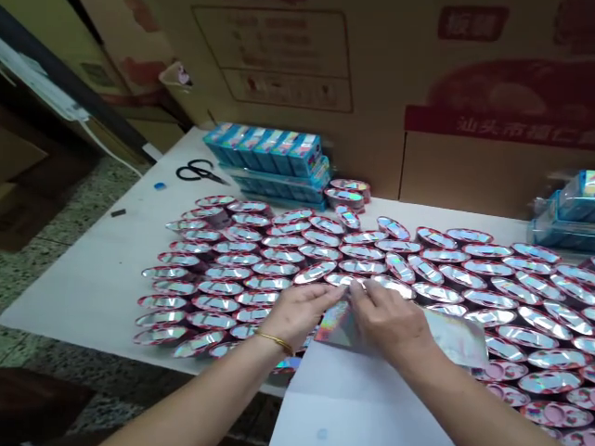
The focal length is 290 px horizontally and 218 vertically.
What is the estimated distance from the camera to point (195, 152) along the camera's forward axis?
98.1cm

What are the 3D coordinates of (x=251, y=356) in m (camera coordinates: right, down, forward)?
(-0.041, 0.159, 0.260)

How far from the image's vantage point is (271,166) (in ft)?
2.086

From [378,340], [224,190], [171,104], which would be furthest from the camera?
[171,104]

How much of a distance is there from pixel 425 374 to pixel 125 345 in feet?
2.029

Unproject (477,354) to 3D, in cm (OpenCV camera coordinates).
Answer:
(24.3, 23.8, 32.8)

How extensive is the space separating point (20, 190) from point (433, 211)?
7.327 feet

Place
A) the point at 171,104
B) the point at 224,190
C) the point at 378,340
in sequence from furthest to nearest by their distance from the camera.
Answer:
1. the point at 171,104
2. the point at 224,190
3. the point at 378,340

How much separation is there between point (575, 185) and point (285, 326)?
51.7 centimetres

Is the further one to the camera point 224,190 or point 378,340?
point 224,190

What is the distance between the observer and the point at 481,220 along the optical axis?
0.591 metres

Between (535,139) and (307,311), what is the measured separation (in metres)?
0.488

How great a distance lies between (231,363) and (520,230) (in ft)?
2.070

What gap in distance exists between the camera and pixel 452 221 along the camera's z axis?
23.88 inches

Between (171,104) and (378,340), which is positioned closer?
(378,340)

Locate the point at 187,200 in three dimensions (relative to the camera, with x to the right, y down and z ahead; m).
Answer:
(-0.270, -0.069, 0.877)

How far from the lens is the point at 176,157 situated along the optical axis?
0.986 meters

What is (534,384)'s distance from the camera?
1.017ft

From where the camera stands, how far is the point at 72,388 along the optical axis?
1.333 meters

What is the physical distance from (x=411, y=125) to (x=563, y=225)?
13.77 inches

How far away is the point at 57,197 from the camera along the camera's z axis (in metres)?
2.304

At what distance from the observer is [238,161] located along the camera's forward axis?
2.185 ft
